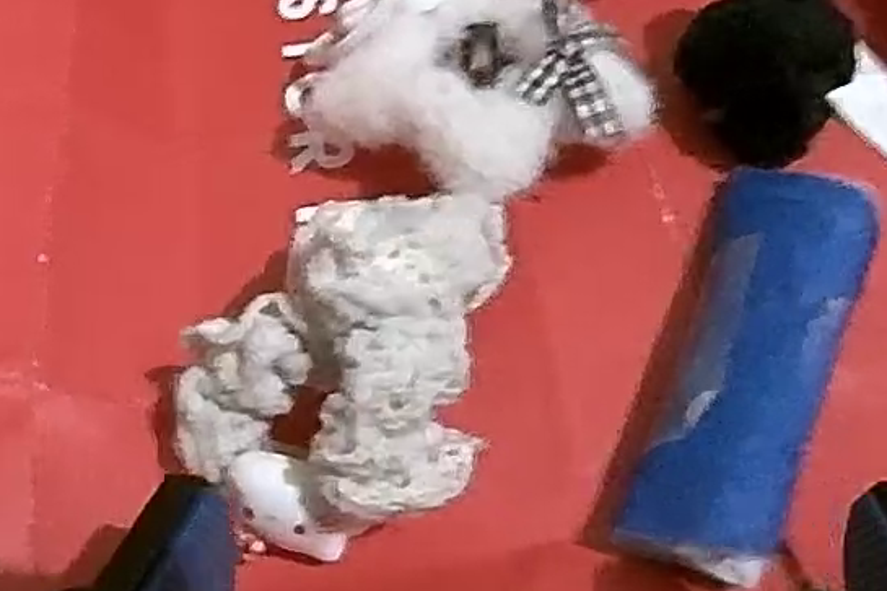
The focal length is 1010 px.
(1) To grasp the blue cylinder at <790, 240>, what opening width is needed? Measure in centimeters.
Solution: 2.4 cm
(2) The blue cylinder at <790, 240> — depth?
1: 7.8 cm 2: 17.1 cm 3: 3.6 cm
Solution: 2
